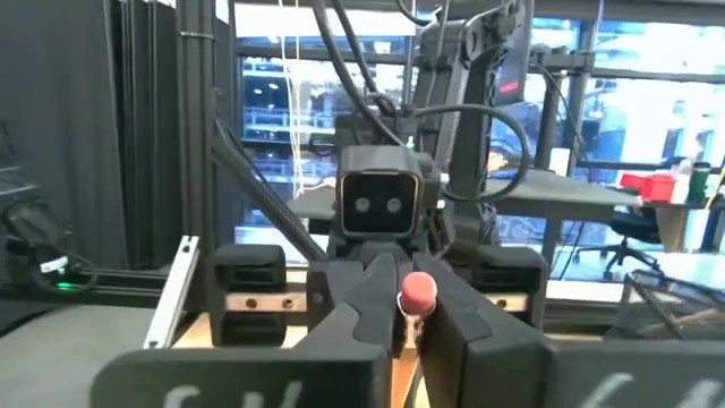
Of the two, the surface at (600, 117) and the surface at (427, 299), the farther is the surface at (600, 117).
Of the two, the surface at (632, 164) and the surface at (185, 118), the farther is the surface at (632, 164).
Of the two, the surface at (585, 104) and the surface at (457, 116), the farther is the surface at (585, 104).
Judging by eye, the surface at (381, 336) is 6.1 centimeters from the camera.
